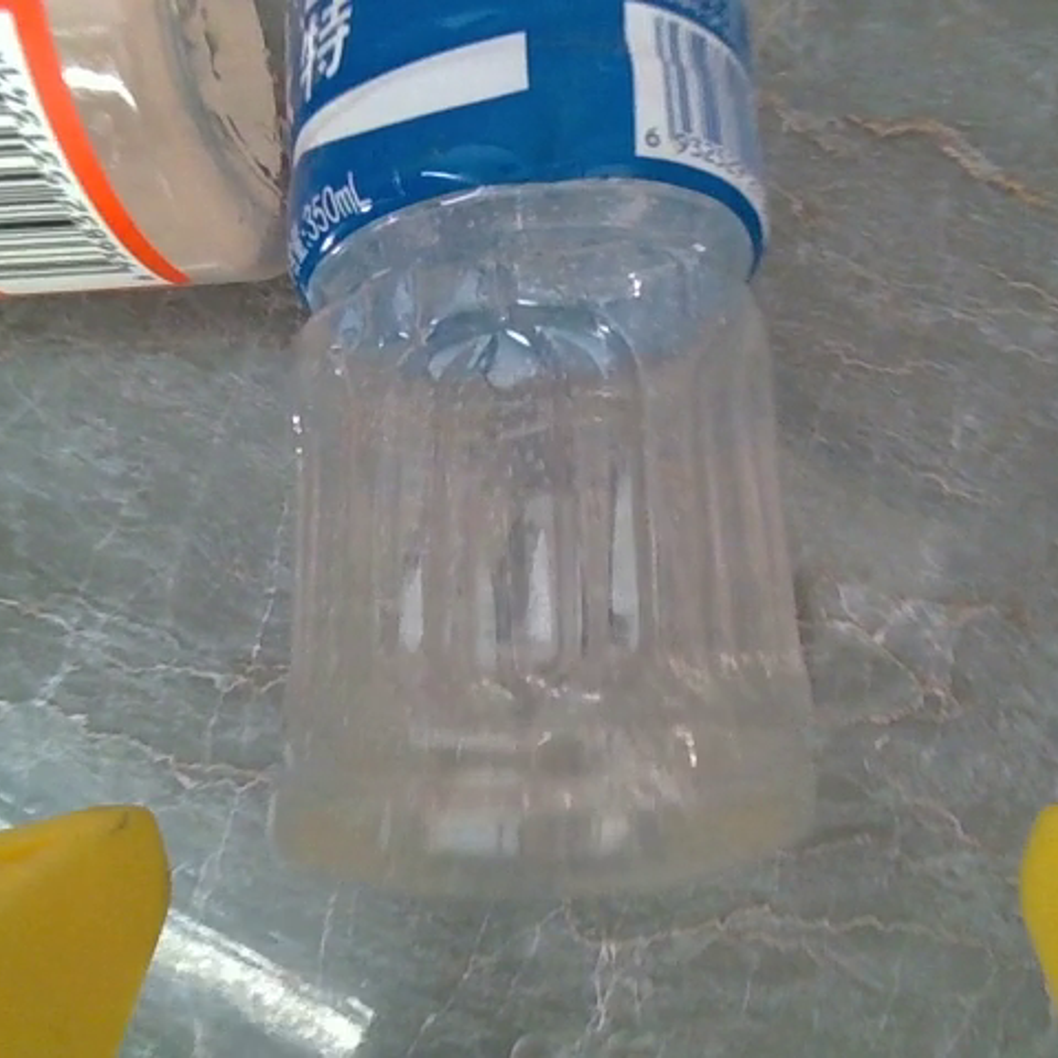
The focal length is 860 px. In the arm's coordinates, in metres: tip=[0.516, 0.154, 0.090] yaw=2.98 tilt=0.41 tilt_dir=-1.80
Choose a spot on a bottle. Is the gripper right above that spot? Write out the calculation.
Bottle: at (549, 695)
Going straight down, the gripper lands at: (594, 845)
Offset right in the picture ≈ -0.005 m
Offset up in the picture ≈ 0.016 m
Picture right, in the arm's axes = (cos(yaw), sin(yaw)) = (cos(2.98), sin(2.98)) = (-0.987, 0.161)
Picture up, in the arm's axes = (-sin(yaw), cos(yaw)) = (-0.161, -0.987)
Move = offset right × picture right + offset up × picture up = -0.005 × (-0.987, 0.161) + 0.016 × (-0.161, -0.987) = (0.002, -0.017) m
Goal = tip + move = (0.516, 0.154) + (0.002, -0.017) = (0.518, 0.137) m
Distance to move = √(0.002² + (-0.017)²) = 0.017 m
Lined up (within 0.02 m)? 0.017 < 0.02, so yes
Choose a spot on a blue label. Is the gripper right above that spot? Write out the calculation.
Blue label: at (422, 100)
Going straight down, the gripper lands at: (594, 845)
Offset right in the picture ≈ -0.018 m
Offset up in the picture ≈ 0.079 m
Picture right, in the arm's axes = (cos(yaw), sin(yaw)) = (cos(2.98), sin(2.98)) = (-0.987, 0.161)
Picture up, in the arm's axes = (-sin(yaw), cos(yaw)) = (-0.161, -0.987)
Move = offset right × picture right + offset up × picture up = -0.018 × (-0.987, 0.161) + 0.079 × (-0.161, -0.987) = (0.005, -0.081) m
Goal = tip + move = (0.516, 0.154) + (0.005, -0.081) = (0.521, 0.073) m
Distance to move = √(0.005² + (-0.081)²) = 0.081 m
Lined up (within 0.02 m)? 0.081 ≥ 0.02, so no
